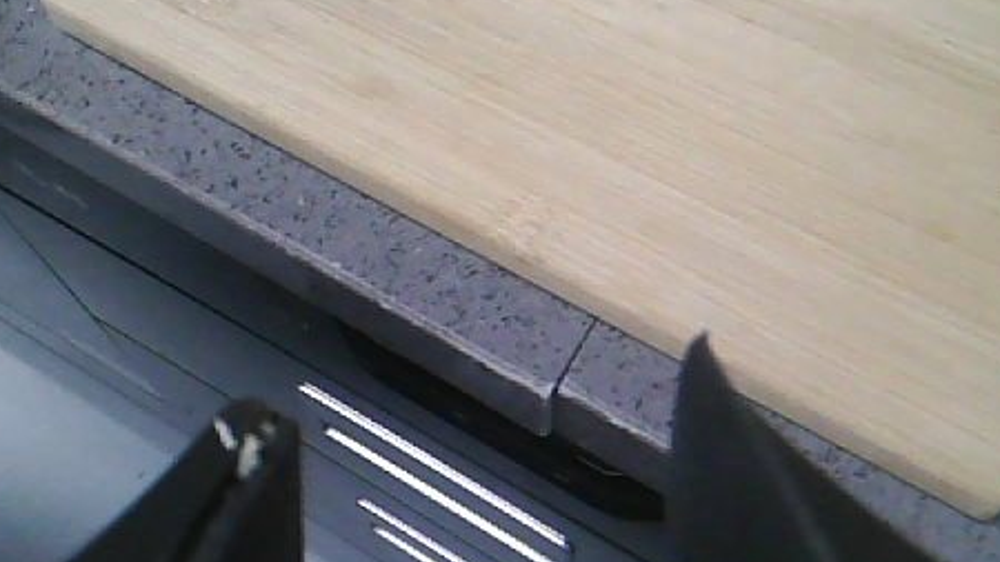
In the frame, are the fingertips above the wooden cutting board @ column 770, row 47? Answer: No.
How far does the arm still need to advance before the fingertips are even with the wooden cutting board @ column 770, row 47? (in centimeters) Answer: Something like 24 centimeters.
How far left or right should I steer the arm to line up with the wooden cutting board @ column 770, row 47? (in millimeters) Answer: From here, 94 millimeters to the right.
